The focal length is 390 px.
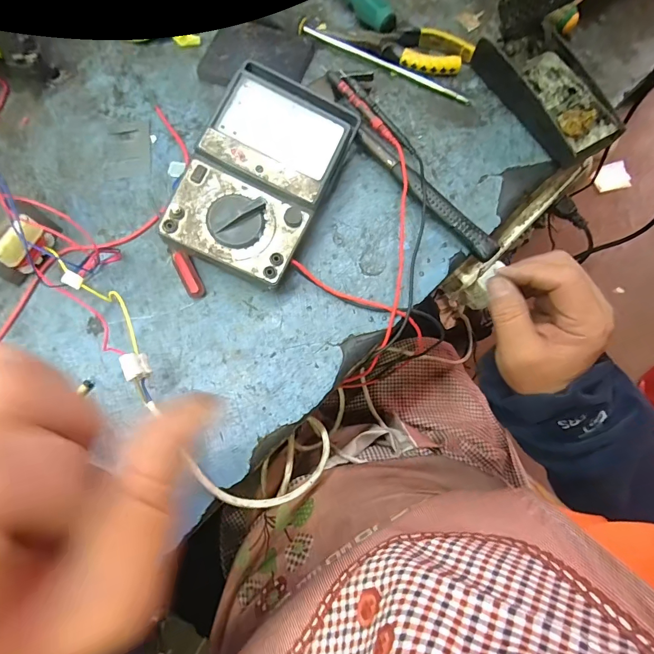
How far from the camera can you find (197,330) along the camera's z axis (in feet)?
1.151

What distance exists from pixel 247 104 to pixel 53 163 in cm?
21.7

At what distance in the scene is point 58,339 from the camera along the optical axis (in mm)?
349

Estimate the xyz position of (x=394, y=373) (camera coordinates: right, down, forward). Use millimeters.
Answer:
(105, 73, 610)

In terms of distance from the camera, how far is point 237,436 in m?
0.325

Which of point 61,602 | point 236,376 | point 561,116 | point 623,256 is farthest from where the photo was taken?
point 623,256

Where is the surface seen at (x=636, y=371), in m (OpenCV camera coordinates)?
(1.095, 0.156, 1.383)

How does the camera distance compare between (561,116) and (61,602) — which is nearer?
(61,602)

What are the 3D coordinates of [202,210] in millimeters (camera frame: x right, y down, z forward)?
(-103, -97, 325)

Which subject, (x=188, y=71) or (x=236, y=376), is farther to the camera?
(x=188, y=71)

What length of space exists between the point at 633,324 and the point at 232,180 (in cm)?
151.5

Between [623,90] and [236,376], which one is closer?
[236,376]

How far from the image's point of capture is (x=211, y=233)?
320 millimetres

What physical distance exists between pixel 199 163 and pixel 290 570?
0.342 meters

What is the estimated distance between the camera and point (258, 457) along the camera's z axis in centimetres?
32.4

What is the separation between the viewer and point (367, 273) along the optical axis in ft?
1.204

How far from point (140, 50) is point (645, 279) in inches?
58.59

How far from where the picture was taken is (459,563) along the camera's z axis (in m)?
0.209

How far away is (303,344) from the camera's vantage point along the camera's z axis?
0.347 metres

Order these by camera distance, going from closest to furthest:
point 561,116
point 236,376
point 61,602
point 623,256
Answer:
point 61,602
point 236,376
point 561,116
point 623,256

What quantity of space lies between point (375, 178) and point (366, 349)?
175 mm

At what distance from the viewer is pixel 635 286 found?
4.202 feet

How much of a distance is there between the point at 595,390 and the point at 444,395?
29.7 centimetres
